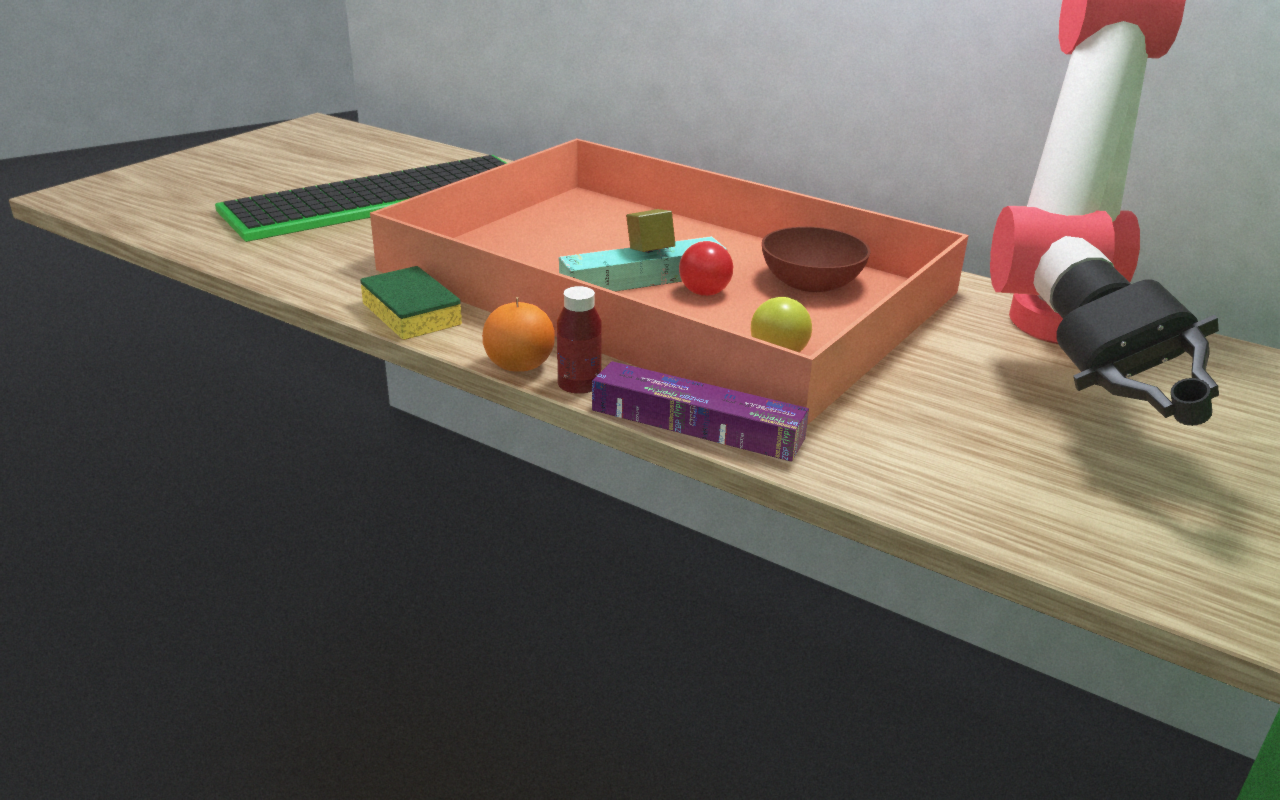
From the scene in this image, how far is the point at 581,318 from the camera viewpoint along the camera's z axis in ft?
3.376

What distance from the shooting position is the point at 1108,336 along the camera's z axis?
0.937 meters

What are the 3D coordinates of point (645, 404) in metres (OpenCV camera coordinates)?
(0.005, 0.004, 1.007)

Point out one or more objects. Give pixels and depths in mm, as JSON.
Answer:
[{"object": "sponge", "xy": [411, 302], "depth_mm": 1164}, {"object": "box", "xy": [701, 410], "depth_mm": 983}]

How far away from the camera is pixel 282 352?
2.527 metres

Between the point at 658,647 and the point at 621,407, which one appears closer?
the point at 621,407

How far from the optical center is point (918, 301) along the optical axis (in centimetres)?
118.7

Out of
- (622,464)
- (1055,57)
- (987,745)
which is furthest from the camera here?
(622,464)

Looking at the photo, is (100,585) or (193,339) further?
(193,339)

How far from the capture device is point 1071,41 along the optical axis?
1.112 m

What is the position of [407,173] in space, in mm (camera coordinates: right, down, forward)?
(-349, -340, 1583)

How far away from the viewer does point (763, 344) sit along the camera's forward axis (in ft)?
3.307

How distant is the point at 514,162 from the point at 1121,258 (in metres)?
0.782

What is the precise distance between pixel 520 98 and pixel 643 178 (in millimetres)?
384

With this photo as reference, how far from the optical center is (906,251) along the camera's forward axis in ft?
4.315

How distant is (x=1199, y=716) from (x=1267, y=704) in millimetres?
97

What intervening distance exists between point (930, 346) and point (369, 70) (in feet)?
4.090

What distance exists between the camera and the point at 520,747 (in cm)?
152.2
